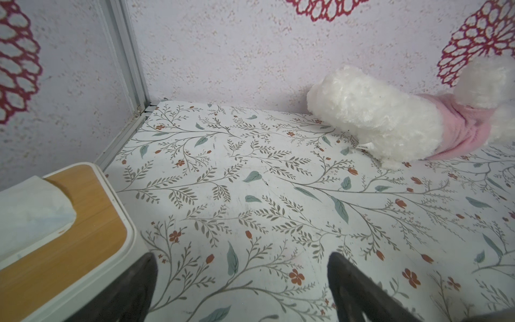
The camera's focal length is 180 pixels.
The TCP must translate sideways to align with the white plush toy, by 26 cm right.
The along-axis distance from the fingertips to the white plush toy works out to 18 cm.
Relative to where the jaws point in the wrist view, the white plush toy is 1 cm up.
